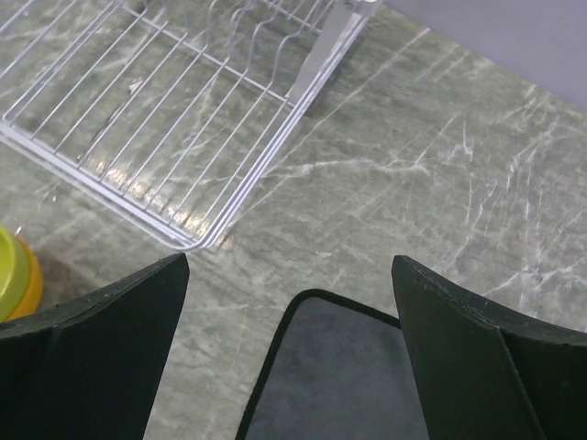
In the pointing direction, the distance still to close between the jaws and the end lime-green bowl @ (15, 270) is 7.4 cm.
To line the gripper up with the end lime-green bowl, it needs to move 23.4 cm to the left.
